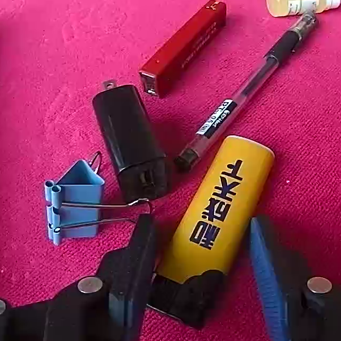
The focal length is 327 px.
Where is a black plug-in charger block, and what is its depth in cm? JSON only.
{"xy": [132, 143], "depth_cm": 11.8}
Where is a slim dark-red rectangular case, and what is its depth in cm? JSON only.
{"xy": [185, 47], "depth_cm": 17.1}
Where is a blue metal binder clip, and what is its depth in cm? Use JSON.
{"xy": [74, 206], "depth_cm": 11.0}
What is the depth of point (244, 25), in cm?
20.5
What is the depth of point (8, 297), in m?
0.11
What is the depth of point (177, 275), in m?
0.10
